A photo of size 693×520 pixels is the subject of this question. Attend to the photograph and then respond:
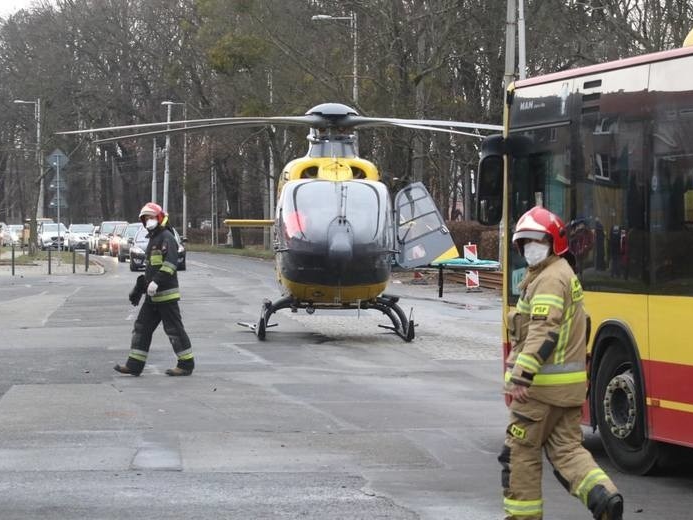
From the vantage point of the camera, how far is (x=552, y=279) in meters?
7.03

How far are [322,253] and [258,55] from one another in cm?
3632

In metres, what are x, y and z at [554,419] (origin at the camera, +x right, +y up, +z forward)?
(1.05, -0.81, 7.17)

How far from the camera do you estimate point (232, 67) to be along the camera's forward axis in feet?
185

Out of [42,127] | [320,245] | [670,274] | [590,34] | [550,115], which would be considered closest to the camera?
[670,274]

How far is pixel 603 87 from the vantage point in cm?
987

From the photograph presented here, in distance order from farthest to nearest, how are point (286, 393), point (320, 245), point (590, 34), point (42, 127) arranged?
1. point (42, 127)
2. point (590, 34)
3. point (320, 245)
4. point (286, 393)

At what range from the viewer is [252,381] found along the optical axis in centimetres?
1509

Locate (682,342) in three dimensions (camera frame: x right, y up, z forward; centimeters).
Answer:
(205, -50, 866)

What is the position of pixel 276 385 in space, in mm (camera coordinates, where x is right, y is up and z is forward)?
(-728, -1305, 14721)

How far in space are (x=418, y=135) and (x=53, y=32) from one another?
3420 cm

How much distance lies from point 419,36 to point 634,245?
108ft

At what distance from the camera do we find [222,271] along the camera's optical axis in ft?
155

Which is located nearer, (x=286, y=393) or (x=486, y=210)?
(x=486, y=210)

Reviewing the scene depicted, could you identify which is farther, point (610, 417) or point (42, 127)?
point (42, 127)

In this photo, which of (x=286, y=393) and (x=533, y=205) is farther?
(x=286, y=393)

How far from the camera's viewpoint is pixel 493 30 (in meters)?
42.2

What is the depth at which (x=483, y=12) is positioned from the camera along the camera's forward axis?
138 feet

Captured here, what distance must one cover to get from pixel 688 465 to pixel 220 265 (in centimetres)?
4463

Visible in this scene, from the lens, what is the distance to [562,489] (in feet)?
29.4

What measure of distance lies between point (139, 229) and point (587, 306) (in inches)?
1762

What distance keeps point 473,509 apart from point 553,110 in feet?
11.7

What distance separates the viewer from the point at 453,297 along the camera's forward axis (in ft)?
107
